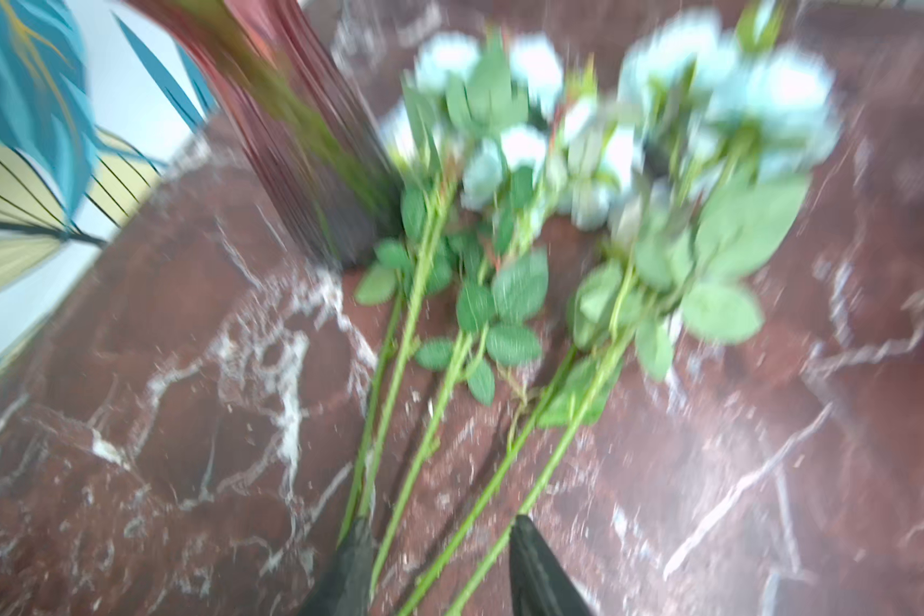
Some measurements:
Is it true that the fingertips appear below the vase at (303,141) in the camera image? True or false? true
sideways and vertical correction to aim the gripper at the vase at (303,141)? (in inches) 3.2 in to the left, then 3.2 in up
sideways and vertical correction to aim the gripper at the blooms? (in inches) 7.7 in to the right, then 3.8 in up
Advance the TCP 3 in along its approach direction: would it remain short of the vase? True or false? true
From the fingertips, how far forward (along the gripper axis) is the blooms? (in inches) 6.9 in
